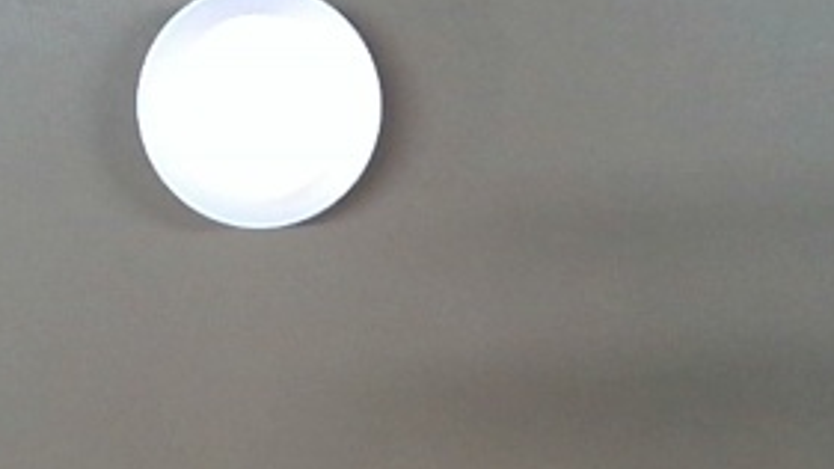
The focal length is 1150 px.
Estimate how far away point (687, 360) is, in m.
0.625
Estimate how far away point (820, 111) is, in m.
0.603
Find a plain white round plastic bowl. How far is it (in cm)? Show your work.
Location: (256, 96)
Opposite edges: (138, 105), (381, 105)
Size in the image = 381 - 138 = 243 px
True size ≈ 12.4 cm
Distance = focal length * true size / size in the image = 1150 * 12.4 / 243 = 58.7 cm
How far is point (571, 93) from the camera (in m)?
0.601
